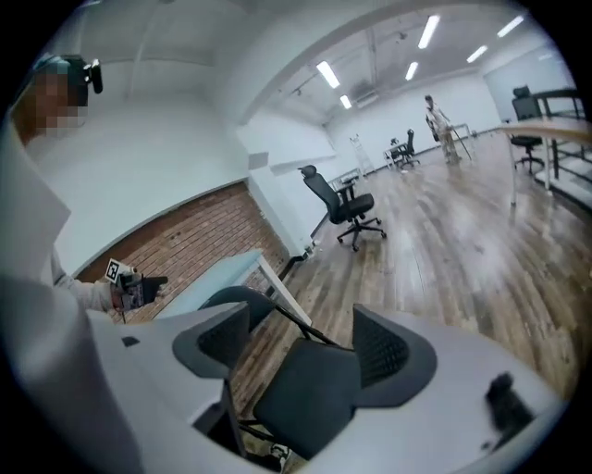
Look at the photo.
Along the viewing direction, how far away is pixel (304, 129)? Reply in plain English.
From the viewpoint of this photo, pixel (304, 129) is 3.89 metres away.
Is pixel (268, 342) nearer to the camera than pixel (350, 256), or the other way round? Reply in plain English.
Looking at pixel (350, 256) and pixel (268, 342), what sits nearer the lens is pixel (268, 342).
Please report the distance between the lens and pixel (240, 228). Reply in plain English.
Pixel (240, 228) lies at roughly 1.68 metres from the camera.
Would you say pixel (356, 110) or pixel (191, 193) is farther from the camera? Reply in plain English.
Depth comparison of pixel (356, 110) and pixel (191, 193): the farther is pixel (356, 110).
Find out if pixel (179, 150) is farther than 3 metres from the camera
Nope
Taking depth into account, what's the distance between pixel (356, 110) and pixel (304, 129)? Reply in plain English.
Pixel (304, 129) lies at a distance from pixel (356, 110) of about 3.19 metres.
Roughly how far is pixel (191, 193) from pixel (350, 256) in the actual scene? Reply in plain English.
Taking depth into account, pixel (191, 193) and pixel (350, 256) are 1.87 metres apart.
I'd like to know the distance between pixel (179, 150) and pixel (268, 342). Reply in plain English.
The vector from pixel (179, 150) to pixel (268, 342) has a length of 2.15 metres.
